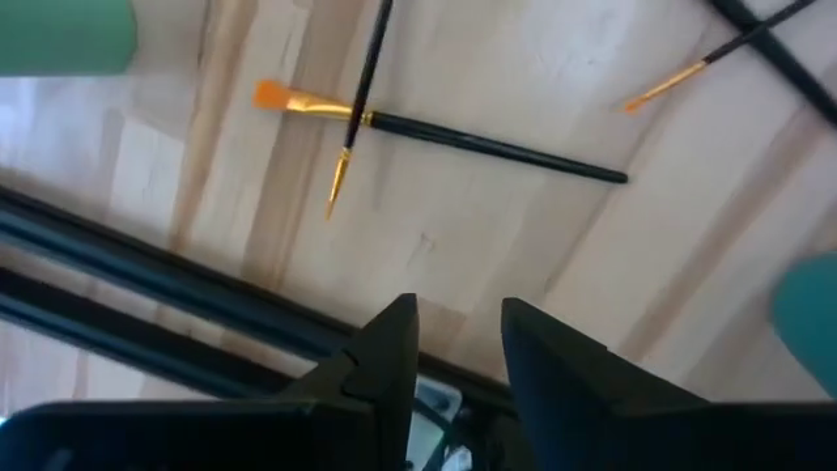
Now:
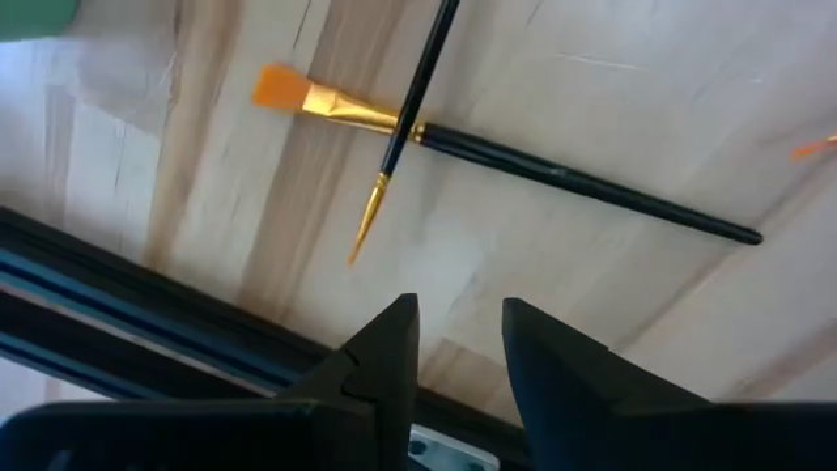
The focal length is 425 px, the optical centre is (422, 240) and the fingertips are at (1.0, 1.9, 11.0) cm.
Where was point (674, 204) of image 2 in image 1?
[561, 158]
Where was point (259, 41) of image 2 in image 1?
[255, 64]
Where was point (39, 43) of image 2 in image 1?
[106, 78]
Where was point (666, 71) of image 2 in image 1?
[534, 59]
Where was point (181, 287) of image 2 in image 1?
[196, 265]
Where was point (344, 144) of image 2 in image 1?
[318, 134]
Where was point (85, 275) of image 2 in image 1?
[123, 259]
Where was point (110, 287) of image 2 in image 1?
[141, 265]
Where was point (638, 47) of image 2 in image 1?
[512, 43]
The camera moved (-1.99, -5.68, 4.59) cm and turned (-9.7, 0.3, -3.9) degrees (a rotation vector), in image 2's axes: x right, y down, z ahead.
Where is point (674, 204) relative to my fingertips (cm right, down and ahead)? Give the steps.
Same point in image 1: (561, 158)
Lens distortion: small
With the camera's turn undone = (561, 158) rotated by (9.7, -0.3, 3.9) degrees = (573, 91)
Parallax in y = 91 - 204 = -113 px
Pixels from centre = 91 - 240 = -149 px
Depth = (focal length * move down - pixels from centre * move ahead) / parallax = (425 * (-5.68) - (-149) * 4.59) / (-113) = (-2414 - (-683.91)) / (-113) = -1730.09 / (-113) = 15.3 cm
Right of the camera = (x - centre x) * depth / focal length = (674 - 422) * 15.3 / 425 = 9.1 cm
Down from the camera = (y - centre y) * depth / focal length = (204 - 240) * 15.3 / 425 = -1.3 cm
From the fingertips = (right, down, depth) - fingertips = (9.1, -1.3, 15.3) - (1.0, 1.9, 11.0) = (8.1, -3.2, 4.3) cm
Between the fingers? no
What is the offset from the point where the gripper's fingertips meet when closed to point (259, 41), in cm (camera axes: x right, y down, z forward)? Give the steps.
Same point in image 1: (255, 64)
Lens distortion: small
With the camera's turn undone = (255, 64) rotated by (9.7, -0.3, 3.9) degrees = (253, -41)
Parallax in y = -41 - 41 = -82 px
Pixels from centre = -41 - 240 = -281 px
Depth = (focal length * move down - pixels from centre * move ahead) / parallax = (425 * (-5.68) - (-281) * 4.59) / (-82) = (-2414 - (-1289.79)) / (-82) = -1124.21 / (-82) = 13.7 cm
Right of the camera = (x - centre x) * depth / focal length = (259 - 422) * 13.7 / 425 = -5.3 cm
Down from the camera = (y - centre y) * depth / focal length = (41 - 240) * 13.7 / 425 = -6.4 cm
From the fingertips = (right, down, depth) - fingertips = (-5.3, -6.4, 13.7) - (1.0, 1.9, 11.0) = (-6.3, -8.3, 2.7) cm
Between the fingers? no
